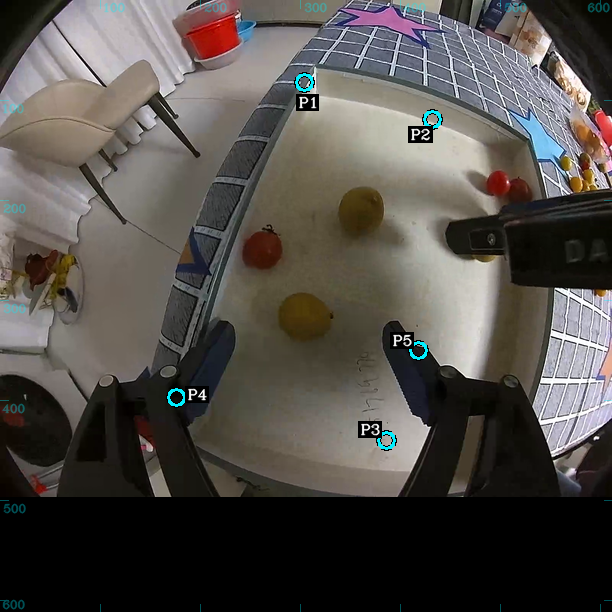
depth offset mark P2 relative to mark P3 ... 5.1 cm
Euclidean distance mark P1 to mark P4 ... 20.7 cm
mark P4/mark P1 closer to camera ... mark P4
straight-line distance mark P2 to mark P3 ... 25.1 cm
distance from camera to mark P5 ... 8.3 cm
